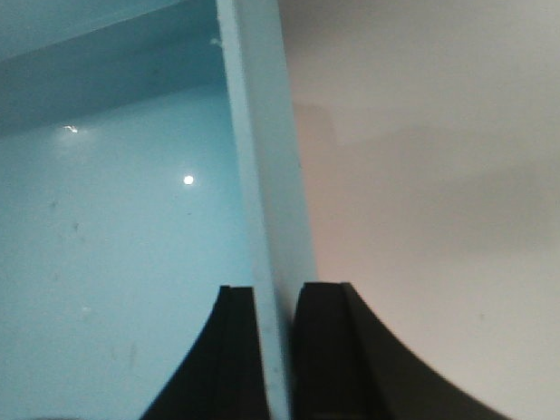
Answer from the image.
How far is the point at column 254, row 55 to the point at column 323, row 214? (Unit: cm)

23.5

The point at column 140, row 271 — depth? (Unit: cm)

21.2

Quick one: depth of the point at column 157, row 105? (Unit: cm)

21.8

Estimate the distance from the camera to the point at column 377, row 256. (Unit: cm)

33.1

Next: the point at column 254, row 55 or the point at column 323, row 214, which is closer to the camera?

point at column 254, row 55

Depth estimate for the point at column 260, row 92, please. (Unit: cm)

12.4

